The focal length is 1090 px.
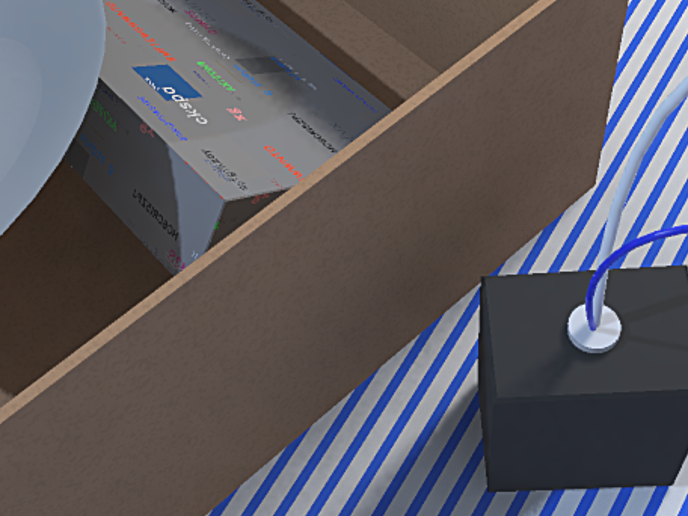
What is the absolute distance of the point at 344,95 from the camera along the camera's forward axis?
70.3 centimetres

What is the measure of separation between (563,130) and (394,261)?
0.440ft

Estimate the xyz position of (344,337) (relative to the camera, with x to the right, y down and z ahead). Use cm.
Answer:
(0.0, 4.4, 61.2)

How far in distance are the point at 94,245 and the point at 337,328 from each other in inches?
8.84

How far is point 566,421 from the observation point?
543 millimetres

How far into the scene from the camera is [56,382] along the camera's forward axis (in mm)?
445

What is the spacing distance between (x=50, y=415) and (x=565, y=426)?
250 millimetres

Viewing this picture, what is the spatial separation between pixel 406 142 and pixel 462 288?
19.1 cm

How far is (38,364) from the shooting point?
0.70 metres

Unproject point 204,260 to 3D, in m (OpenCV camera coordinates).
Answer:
(-0.060, 0.001, 0.468)

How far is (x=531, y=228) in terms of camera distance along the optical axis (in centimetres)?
70.3

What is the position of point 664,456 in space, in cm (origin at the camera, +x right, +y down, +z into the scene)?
(16.9, 10.4, 58.4)

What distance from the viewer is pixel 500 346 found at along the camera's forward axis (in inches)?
21.10

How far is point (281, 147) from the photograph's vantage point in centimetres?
61.7

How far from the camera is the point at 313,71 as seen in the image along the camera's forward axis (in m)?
0.71

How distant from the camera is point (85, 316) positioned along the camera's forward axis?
0.71 m
